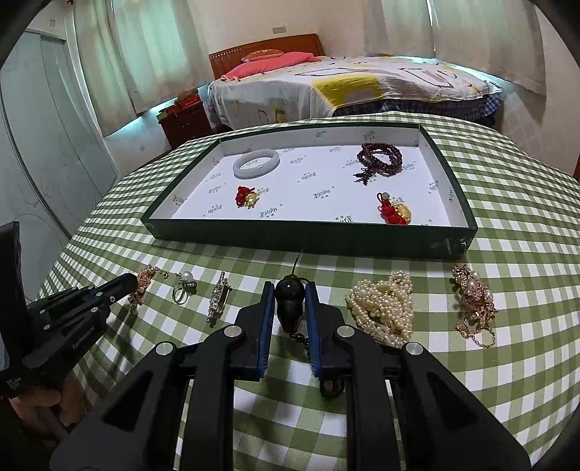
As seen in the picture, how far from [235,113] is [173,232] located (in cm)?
128.2

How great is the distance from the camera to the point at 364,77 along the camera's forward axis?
0.491 m

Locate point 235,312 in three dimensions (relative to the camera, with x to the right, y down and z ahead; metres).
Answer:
(-0.041, 0.059, 0.157)

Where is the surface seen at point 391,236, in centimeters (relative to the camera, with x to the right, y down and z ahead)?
(7.0, 0.2, 14.3)

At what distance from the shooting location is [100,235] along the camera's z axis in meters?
0.304

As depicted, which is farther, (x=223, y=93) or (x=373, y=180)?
(x=223, y=93)

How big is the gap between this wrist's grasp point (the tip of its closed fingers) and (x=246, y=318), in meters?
0.047

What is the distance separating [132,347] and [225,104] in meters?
1.664

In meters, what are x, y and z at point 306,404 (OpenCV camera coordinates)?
(0.009, 0.099, 0.102)

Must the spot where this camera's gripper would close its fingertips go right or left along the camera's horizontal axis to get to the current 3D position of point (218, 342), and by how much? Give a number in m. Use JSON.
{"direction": "left", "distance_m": 0.026}

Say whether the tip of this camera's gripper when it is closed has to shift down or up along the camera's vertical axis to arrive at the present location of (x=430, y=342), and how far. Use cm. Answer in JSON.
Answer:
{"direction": "down", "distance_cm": 3.2}

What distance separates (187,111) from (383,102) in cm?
185.5

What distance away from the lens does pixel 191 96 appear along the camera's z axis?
1697 mm

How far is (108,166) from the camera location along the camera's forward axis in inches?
68.99

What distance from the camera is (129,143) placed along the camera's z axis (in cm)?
184.1

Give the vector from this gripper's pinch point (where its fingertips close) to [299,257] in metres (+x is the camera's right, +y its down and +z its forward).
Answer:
(0.007, -0.017, 0.052)

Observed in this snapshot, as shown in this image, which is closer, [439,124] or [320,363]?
[320,363]

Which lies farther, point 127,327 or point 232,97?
point 232,97

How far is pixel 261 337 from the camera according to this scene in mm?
74

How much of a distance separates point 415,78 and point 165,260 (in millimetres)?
961

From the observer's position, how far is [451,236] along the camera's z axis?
127mm

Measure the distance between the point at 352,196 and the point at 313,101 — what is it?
395 mm

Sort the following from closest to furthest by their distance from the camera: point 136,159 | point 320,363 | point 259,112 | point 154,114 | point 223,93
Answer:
1. point 320,363
2. point 259,112
3. point 223,93
4. point 154,114
5. point 136,159

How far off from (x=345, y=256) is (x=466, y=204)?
109mm

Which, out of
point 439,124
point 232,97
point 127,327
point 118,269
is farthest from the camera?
point 232,97

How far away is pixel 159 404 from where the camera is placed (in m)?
0.039

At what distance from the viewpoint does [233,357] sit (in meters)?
0.066
